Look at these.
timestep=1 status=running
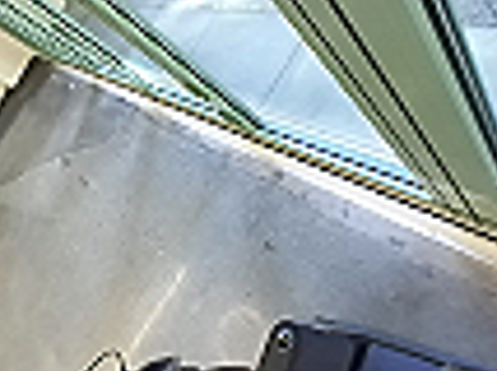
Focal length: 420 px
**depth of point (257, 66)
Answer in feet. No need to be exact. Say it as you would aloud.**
six feet

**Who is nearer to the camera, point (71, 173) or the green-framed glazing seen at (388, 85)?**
the green-framed glazing seen at (388, 85)

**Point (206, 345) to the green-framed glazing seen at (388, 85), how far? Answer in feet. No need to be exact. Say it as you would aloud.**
four feet

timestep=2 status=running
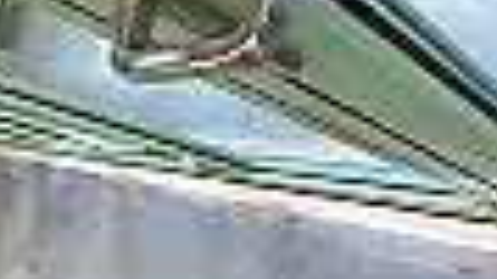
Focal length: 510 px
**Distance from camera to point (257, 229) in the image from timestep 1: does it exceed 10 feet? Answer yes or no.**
no

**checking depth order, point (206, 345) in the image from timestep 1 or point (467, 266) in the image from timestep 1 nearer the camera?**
point (467, 266) in the image from timestep 1

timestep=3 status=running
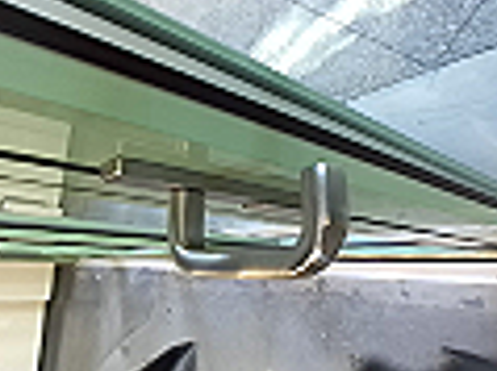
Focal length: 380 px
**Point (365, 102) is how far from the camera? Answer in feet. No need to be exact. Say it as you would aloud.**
five feet

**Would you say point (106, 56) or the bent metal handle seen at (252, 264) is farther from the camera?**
the bent metal handle seen at (252, 264)

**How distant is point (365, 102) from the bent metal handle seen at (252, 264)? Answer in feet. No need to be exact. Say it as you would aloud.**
four feet

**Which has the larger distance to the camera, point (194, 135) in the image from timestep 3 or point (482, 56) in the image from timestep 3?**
point (482, 56) in the image from timestep 3

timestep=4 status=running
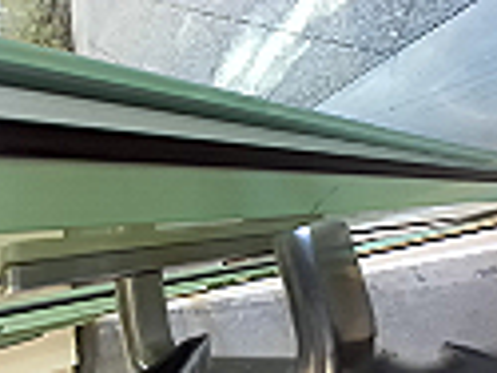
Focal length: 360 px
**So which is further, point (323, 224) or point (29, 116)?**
point (323, 224)

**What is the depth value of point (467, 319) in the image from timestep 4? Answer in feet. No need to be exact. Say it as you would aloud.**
three feet

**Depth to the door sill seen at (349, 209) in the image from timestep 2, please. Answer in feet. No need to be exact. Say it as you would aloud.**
five feet

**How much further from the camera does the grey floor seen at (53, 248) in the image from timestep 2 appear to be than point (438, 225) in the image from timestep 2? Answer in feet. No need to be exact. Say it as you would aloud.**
four feet

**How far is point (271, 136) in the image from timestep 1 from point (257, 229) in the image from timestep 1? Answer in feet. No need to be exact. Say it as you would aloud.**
one foot

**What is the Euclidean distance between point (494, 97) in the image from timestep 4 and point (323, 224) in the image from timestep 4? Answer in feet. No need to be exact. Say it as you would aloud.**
three feet

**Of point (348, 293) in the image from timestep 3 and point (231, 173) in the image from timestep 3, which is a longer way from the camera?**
point (348, 293) in the image from timestep 3

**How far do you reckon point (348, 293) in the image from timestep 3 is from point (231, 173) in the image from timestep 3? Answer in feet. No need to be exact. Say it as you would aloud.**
four feet

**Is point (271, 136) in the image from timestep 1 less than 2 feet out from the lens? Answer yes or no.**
no

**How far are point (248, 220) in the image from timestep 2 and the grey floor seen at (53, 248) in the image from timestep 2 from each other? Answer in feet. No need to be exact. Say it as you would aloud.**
four feet

